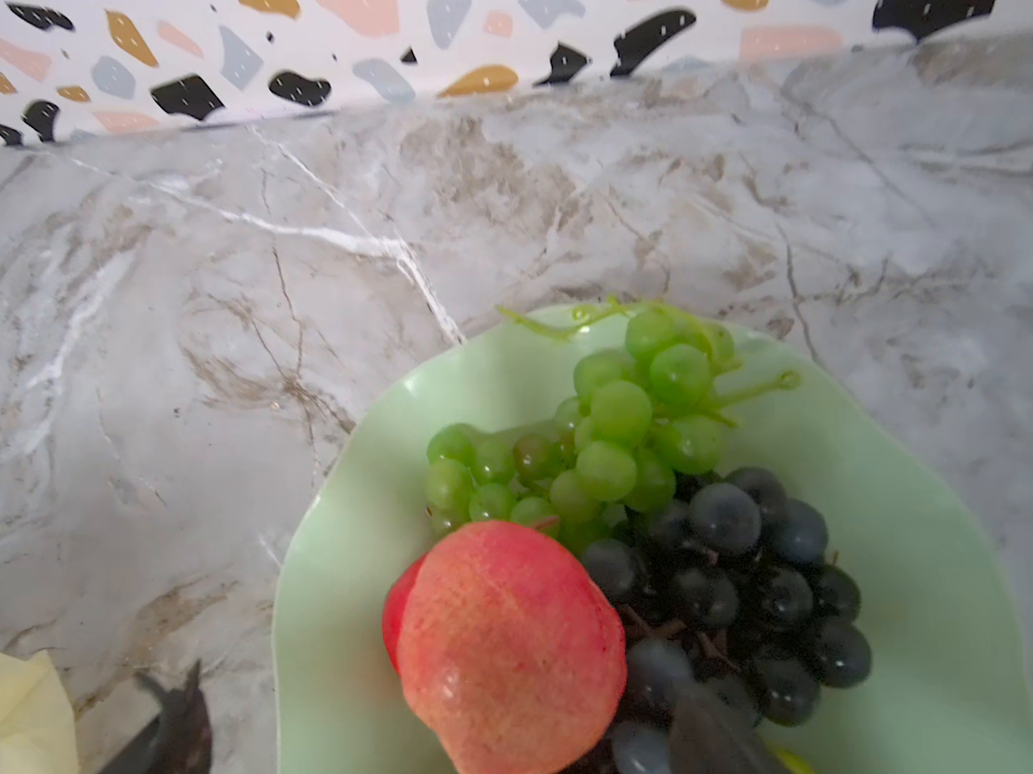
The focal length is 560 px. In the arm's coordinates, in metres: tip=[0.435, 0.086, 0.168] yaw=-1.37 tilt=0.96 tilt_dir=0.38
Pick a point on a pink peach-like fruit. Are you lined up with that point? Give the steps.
Pink peach-like fruit: pixel (507, 655)
Spot straight below the gripper: (483, 716)
Offset right in the picture ≈ 0.007 m
Offset up in the picture ≈ 0.012 m
Picture right, in the arm's axes = (cos(yaw), sin(yaw)) = (cos(-1.37), sin(-1.37)) = (0.199, -0.980)
Picture up, in the arm's axes = (-sin(yaw), cos(yaw)) = (0.980, 0.199)
Move = offset right × picture right + offset up × picture up = 0.007 × (0.199, -0.980) + 0.012 × (0.980, 0.199) = (0.013, -0.004) m
Target = tip + move = (0.435, 0.086) + (0.013, -0.004) = (0.448, 0.082) m
Distance to move = √(0.013² + (-0.004)²) = 0.014 m
Lined up (within 0.02 m)? 0.014 < 0.02, so yes
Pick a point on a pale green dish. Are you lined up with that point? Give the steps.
Pale green dish: pixel (339, 593)
Spot straight below the gripper: (483, 716)
Offset right in the picture ≈ -0.066 m
Offset up in the picture ≈ 0.038 m
Picture right, in the arm's axes = (cos(yaw), sin(yaw)) = (cos(-1.37), sin(-1.37)) = (0.199, -0.980)
Picture up, in the arm's axes = (-sin(yaw), cos(yaw)) = (0.980, 0.199)
Move = offset right × picture right + offset up × picture up = -0.066 × (0.199, -0.980) + 0.038 × (0.980, 0.199) = (0.024, 0.072) m
Target = tip + move = (0.435, 0.086) + (0.024, 0.072) = (0.459, 0.158) m
Distance to move = √(0.024² + 0.072²) = 0.076 m
Lined up (within 0.02 m)? 0.076 ≥ 0.02, so no
